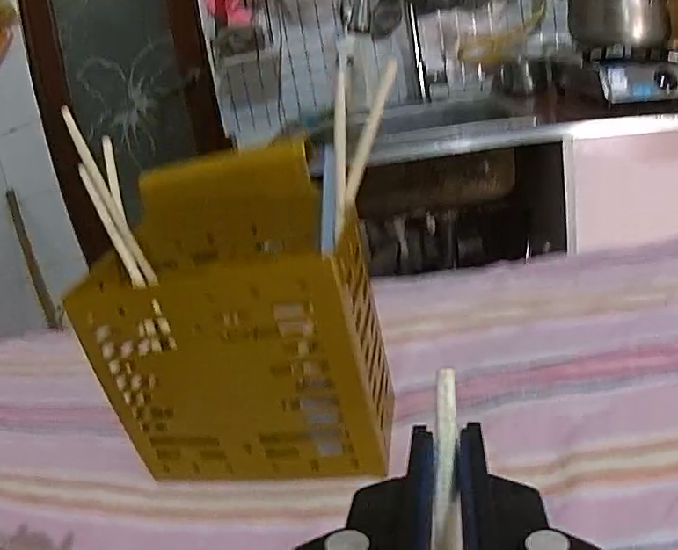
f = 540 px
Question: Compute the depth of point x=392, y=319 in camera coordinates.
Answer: roughly 15.5 inches

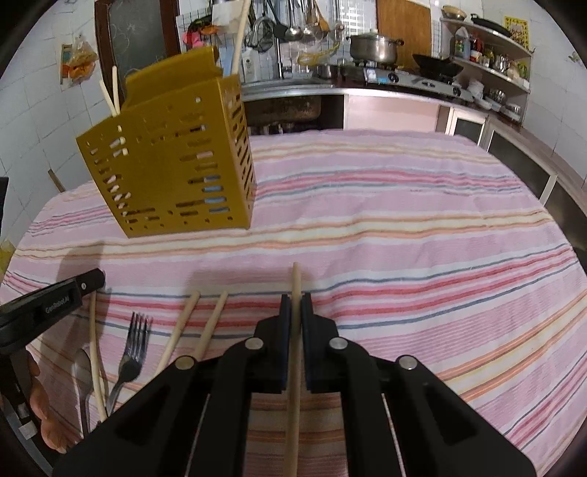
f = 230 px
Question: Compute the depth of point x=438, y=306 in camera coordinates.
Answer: roughly 5.0 inches

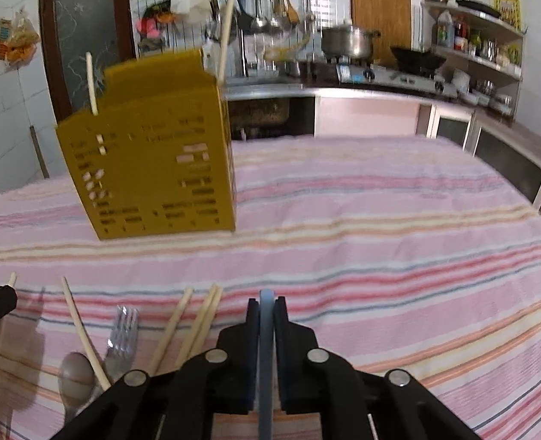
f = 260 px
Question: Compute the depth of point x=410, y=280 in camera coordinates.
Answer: roughly 7.1 inches

